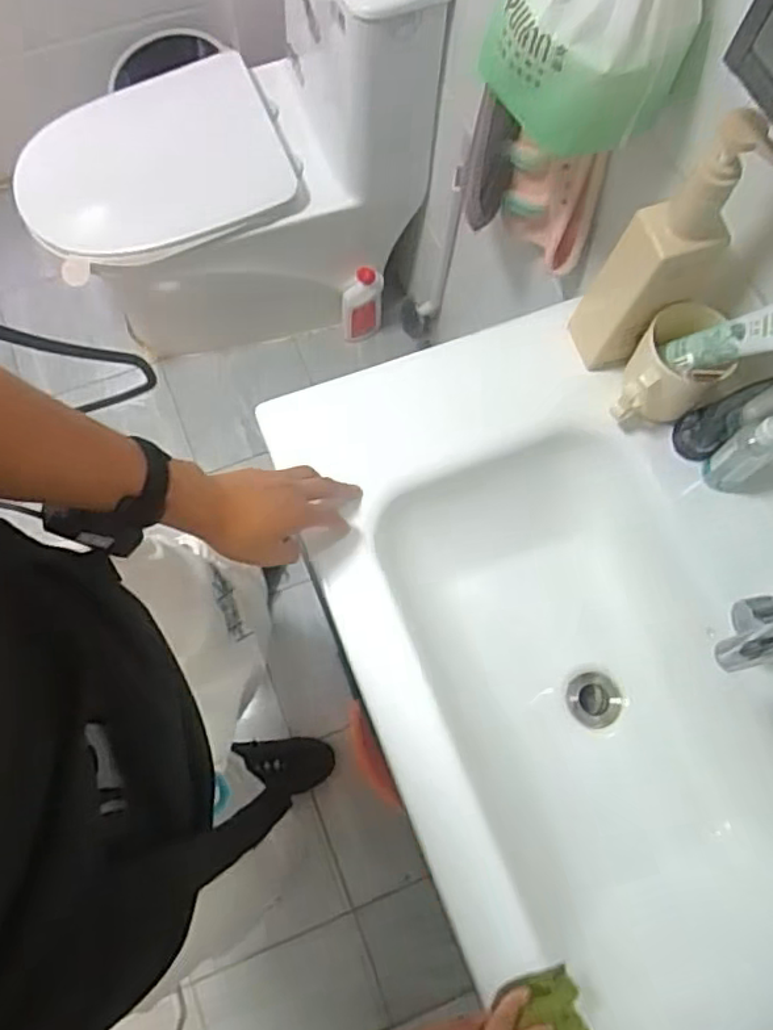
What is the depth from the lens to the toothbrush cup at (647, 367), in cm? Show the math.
Edges: (613, 416), (723, 315)
Real size across the view ≈ 14.5 cm
Size in the image = √((723 − 613)² + (416 − 315)²) = 149 px
Focal length ≈ 740 px
Depth = focal length × real size / size in the image = 740 × 14.5 / 149 = 72.0 cm
